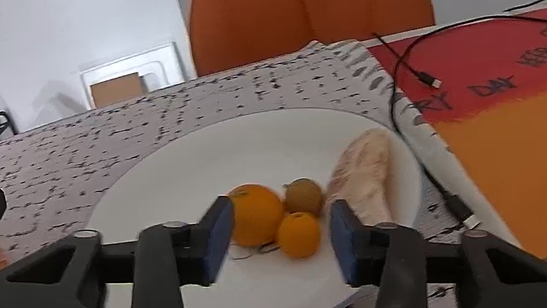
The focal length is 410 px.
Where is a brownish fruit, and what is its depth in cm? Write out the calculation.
Pixel: (303, 193)
Edge pixels: (285, 196), (322, 197)
Size in the image = sqrt((322 - 285)**2 + (197 - 196)**2) = 37 px
Physical size ~ 2.3 cm
Depth = focal length * physical size / size in the image = 410 * 2.3 / 37 = 25.5 cm
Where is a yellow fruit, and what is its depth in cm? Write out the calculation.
Pixel: (257, 206)
Edge pixels: (254, 184), (260, 245)
Size in the image = sqrt((260 - 254)**2 + (245 - 184)**2) = 61 px
Physical size ~ 3.6 cm
Depth = focal length * physical size / size in the image = 410 * 3.6 / 61 = 24.2 cm
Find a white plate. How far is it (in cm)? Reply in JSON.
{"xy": [275, 148], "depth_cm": 30.7}
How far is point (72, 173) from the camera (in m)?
0.383
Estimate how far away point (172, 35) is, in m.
1.738
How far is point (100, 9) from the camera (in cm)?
164.9
